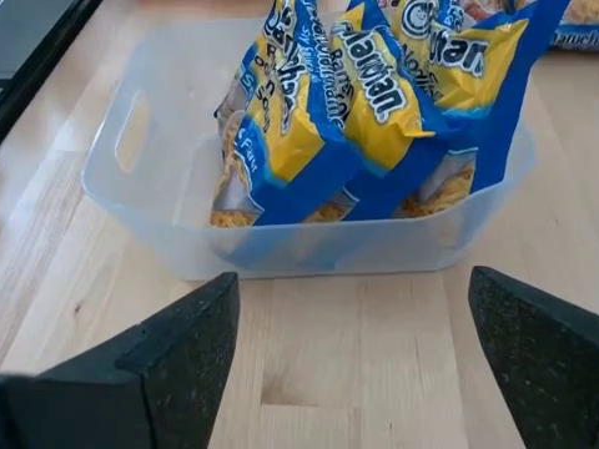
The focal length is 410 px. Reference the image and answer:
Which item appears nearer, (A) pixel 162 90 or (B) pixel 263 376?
(B) pixel 263 376

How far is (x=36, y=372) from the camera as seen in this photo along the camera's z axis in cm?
20.8

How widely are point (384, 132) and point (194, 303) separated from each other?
0.112 metres

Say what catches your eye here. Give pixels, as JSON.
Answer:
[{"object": "clear container", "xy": [166, 201]}]

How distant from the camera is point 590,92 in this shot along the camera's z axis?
29.3 cm

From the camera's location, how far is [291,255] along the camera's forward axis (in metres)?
0.201

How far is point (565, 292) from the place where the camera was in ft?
0.672

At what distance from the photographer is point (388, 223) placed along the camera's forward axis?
0.578 feet

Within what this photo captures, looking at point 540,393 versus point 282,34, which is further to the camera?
point 282,34

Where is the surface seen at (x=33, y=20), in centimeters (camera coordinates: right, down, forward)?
(-133.9, -102.7, 208.9)

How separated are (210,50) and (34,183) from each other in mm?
157

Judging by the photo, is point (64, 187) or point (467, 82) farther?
point (64, 187)

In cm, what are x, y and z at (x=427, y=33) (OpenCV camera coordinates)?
(6.4, -9.6, 20.2)

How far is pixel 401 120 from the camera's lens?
162 mm

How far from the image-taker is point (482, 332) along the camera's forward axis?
98 mm

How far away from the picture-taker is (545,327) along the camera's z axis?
0.074 meters

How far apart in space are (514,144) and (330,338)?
0.414ft

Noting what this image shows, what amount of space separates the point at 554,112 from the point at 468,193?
163mm
